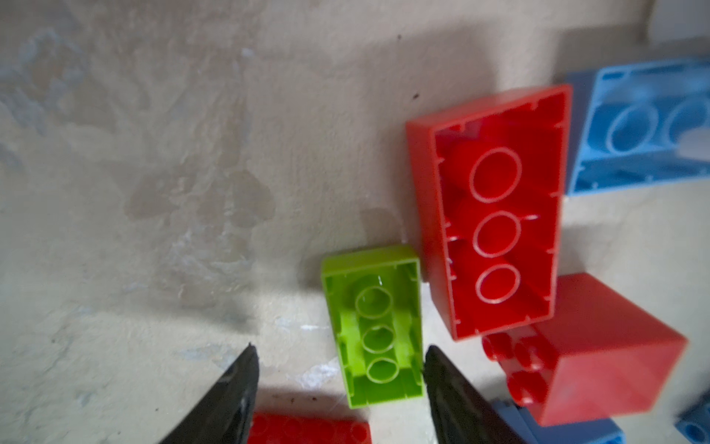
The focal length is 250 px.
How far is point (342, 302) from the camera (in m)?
0.09
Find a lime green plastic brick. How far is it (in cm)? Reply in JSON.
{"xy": [371, 279], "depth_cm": 8.4}
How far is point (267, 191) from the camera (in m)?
0.08
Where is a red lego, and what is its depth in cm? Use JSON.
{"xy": [588, 364], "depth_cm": 7.5}
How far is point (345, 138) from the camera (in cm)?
7.7
